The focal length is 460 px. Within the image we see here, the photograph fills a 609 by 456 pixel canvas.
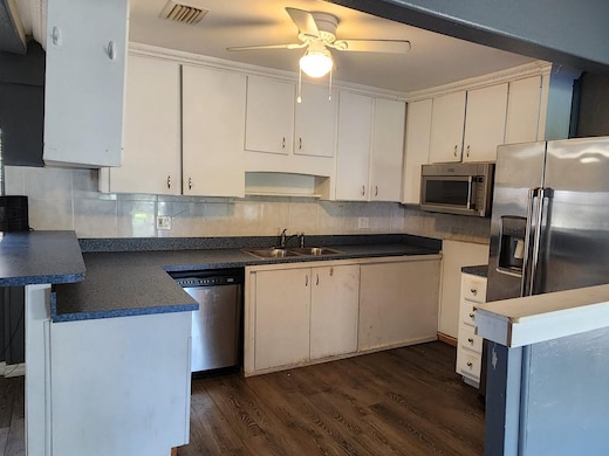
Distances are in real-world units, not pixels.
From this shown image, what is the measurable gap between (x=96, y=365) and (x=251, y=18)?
1.88m

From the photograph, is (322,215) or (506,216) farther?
(322,215)

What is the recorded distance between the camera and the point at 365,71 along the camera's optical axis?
11.4ft

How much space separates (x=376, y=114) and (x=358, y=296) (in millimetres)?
1621

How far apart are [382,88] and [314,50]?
171 centimetres

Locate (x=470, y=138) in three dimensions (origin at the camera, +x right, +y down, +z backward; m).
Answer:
(1.30, -0.70, -3.56)

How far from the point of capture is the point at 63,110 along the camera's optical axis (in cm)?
193

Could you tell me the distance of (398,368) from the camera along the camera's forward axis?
3555 millimetres

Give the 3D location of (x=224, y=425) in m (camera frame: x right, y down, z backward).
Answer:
(-0.47, 1.16, -2.66)

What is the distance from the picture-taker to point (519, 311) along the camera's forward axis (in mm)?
1288

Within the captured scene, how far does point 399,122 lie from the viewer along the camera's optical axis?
13.8ft

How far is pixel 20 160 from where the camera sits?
3223 millimetres

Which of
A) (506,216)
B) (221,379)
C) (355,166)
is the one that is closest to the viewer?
(506,216)

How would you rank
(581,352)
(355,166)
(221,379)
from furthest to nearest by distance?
(355,166) → (221,379) → (581,352)

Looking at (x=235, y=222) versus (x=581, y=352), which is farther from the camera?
(x=235, y=222)

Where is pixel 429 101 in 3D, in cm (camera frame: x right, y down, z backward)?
(108, -110, -396)

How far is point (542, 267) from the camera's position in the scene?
8.12 feet

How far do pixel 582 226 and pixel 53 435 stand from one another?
2.70 metres

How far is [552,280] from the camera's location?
2.44 metres

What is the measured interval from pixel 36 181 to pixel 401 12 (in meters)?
2.73

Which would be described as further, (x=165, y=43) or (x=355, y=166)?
(x=355, y=166)

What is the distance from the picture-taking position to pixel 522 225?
267 centimetres

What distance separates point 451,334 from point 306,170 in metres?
1.99
